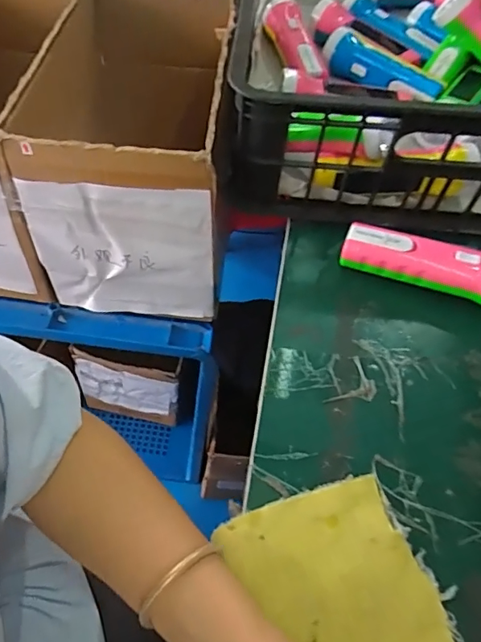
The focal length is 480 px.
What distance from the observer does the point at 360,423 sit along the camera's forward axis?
1.298 feet

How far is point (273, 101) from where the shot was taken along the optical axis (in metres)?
0.42

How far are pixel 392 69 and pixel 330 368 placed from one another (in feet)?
1.44

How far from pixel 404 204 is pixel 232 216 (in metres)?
0.90

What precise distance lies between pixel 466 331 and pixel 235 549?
282 mm

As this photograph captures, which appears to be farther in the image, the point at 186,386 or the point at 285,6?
the point at 186,386

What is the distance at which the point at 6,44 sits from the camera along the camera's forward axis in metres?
0.73

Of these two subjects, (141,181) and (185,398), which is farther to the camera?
(185,398)

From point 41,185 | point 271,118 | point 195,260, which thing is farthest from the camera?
point 195,260

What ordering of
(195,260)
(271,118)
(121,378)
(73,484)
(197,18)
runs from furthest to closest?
(121,378) > (197,18) > (195,260) > (271,118) > (73,484)

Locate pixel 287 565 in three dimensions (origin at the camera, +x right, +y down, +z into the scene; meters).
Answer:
(0.031, 0.166, 0.329)

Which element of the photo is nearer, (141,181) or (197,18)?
(141,181)

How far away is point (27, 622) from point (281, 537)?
0.20m

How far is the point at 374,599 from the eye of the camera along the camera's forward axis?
1.050ft

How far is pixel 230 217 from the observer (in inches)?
54.33

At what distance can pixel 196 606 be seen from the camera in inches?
9.74

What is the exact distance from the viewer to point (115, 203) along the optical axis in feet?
1.63

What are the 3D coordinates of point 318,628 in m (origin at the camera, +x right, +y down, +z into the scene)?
(0.049, 0.194, 0.308)

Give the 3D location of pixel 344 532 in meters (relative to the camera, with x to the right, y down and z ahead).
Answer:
(0.071, 0.147, 0.342)

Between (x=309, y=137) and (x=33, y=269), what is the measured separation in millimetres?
367

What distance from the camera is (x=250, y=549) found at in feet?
1.09

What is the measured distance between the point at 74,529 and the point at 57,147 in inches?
13.39

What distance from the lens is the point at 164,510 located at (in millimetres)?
292
